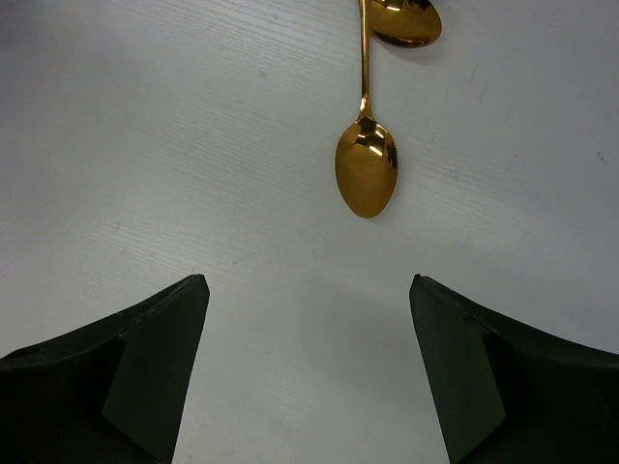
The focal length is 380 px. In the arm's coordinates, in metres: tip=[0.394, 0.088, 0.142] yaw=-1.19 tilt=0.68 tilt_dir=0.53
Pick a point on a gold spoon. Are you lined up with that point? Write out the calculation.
Gold spoon: at (402, 23)
Spot straight below the gripper: (332, 224)
Gap right in the image: about 0.045 m
Gap up in the image: about 0.128 m
Image right, in the arm's axes = (cos(yaw), sin(yaw)) = (cos(-1.19), sin(-1.19)) = (0.372, -0.928)
Image up, in the arm's axes = (-sin(yaw), cos(yaw)) = (0.928, 0.372)
Move = gap right * image right + gap up * image up = 0.045 * (0.372, -0.928) + 0.128 * (0.928, 0.372) = (0.136, 0.006) m
New position = tip + move = (0.394, 0.088) + (0.136, 0.006) = (0.530, 0.094) m
Length of the move = sqrt(0.136^2 + 0.006^2) = 0.136 m
Lined up (within 0.02 m)? 0.136 >= 0.02, so no
